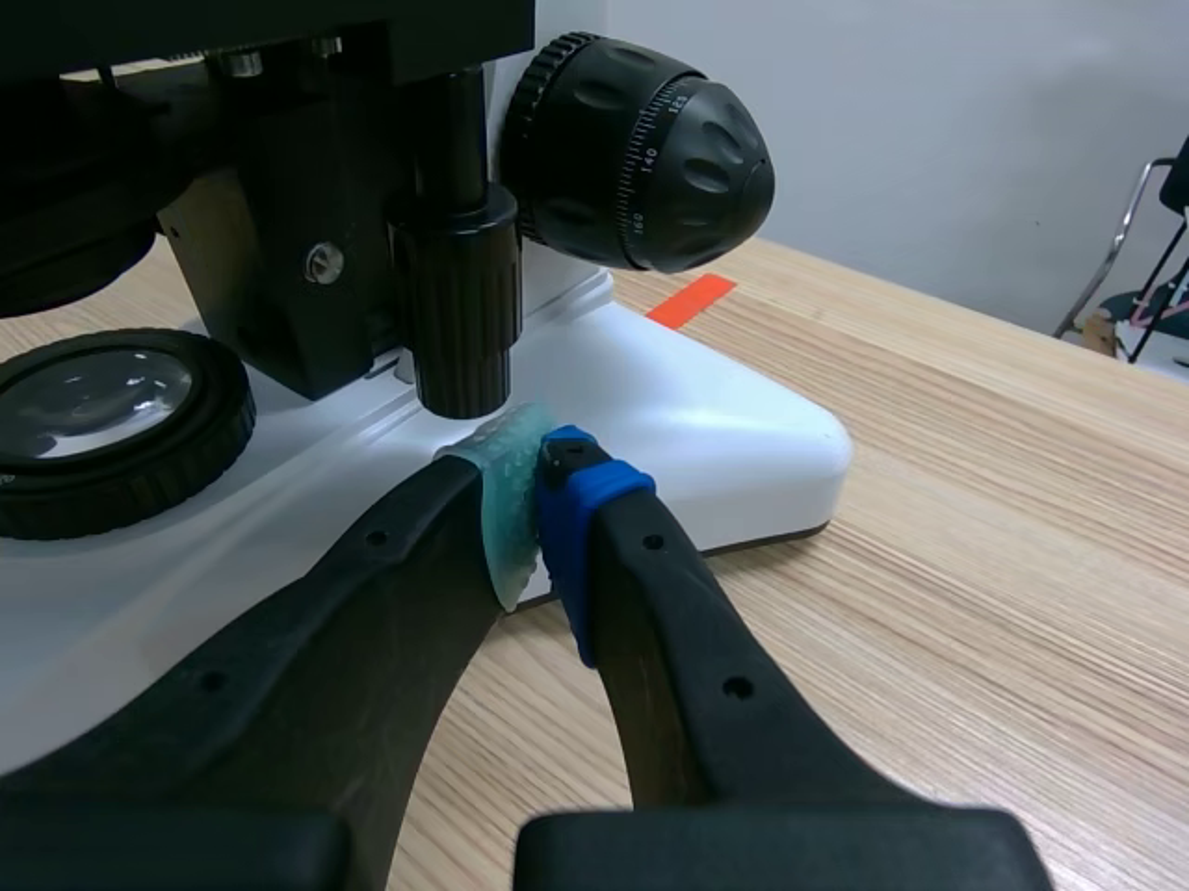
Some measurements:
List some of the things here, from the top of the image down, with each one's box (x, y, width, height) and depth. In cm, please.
1. white microscope: [0, 0, 851, 774]; 13.9 cm
2. orange tape strip: [647, 273, 89, 56]; 39.7 cm

